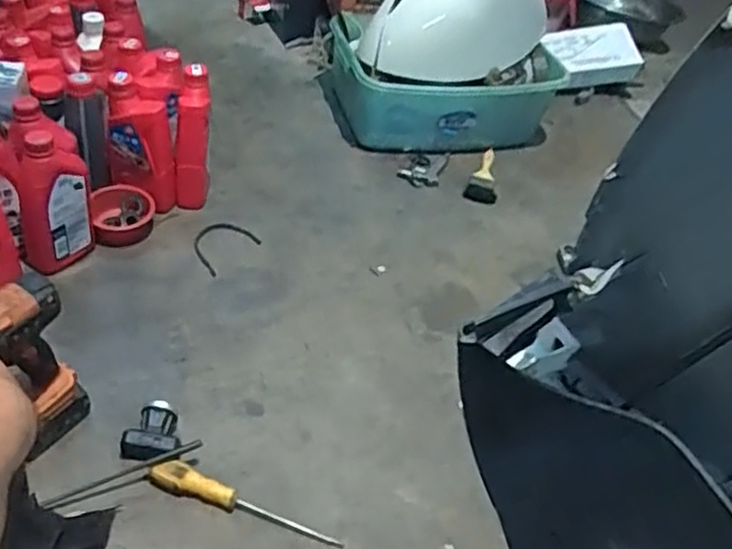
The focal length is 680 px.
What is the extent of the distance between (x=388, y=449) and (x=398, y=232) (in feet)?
1.66

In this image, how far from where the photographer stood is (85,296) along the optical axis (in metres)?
1.04

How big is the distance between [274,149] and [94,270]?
0.51 metres

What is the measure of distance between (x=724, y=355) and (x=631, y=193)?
11.1cm

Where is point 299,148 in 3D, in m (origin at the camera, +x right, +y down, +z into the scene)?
(-0.150, -0.271, 1.490)

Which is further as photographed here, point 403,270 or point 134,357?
point 403,270

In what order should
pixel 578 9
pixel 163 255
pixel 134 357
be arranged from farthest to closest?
1. pixel 578 9
2. pixel 163 255
3. pixel 134 357

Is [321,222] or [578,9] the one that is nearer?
[321,222]

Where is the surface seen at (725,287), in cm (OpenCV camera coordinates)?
(17.9, 0.8, 38.9)

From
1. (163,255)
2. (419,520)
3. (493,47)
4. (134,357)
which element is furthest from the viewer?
(493,47)

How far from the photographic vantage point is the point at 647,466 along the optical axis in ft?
1.44

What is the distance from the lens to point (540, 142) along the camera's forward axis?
165.9 centimetres

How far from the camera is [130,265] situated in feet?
3.69

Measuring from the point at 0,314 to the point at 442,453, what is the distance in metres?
0.60

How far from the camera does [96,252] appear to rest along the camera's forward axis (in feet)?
3.73

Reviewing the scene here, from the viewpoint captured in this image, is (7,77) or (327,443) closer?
(327,443)

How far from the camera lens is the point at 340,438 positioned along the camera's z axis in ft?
3.10

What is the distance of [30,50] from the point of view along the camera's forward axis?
3.897ft

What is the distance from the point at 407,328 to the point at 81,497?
21.45 inches

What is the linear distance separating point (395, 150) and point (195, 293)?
0.60 metres

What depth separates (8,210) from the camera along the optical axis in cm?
102.4

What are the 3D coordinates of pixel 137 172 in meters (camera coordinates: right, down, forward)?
(-0.415, -0.186, 1.196)

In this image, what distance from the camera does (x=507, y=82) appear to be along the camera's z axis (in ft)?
4.84
